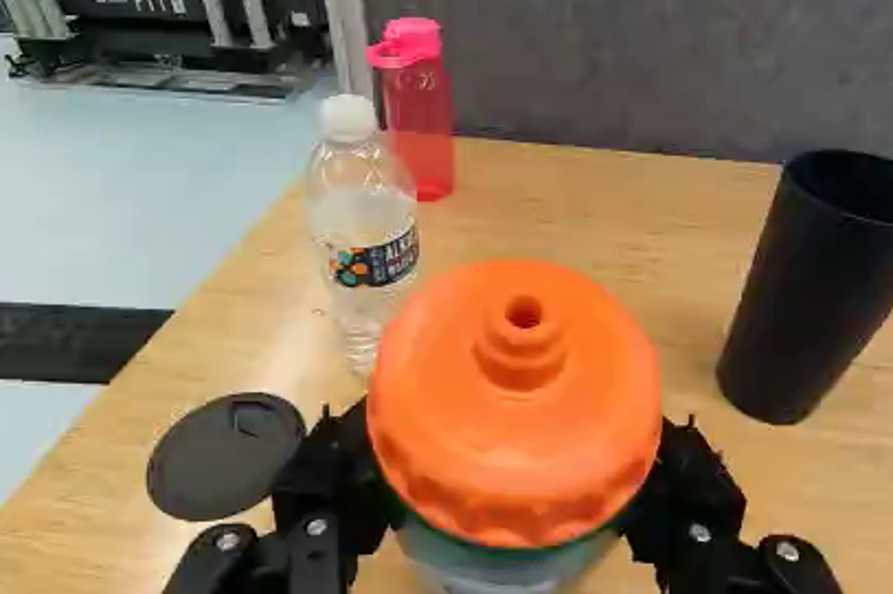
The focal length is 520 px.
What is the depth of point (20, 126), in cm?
231.4
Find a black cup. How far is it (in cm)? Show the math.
Pixel: (832, 283)
Opposite edges: (759, 236), (881, 326)
Apparent size = √((881 - 759)² + (326 - 236)²) = 152 px
Real size ≈ 8.1 cm
Distance = focal length · real size / apparent size = 520 · 8.1 / 152 = 27.7 cm
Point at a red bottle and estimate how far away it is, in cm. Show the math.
Pixel: (415, 108)
Opposite edges: (399, 21), (432, 200)
Apparent size = √((432 - 399)² + (200 - 21)²) = 182 px
Real size ≈ 17.1 cm
Distance = focal length · real size / apparent size = 520 · 17.1 / 182 = 48.9 cm
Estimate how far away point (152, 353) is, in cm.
38.9
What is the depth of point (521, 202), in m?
0.58
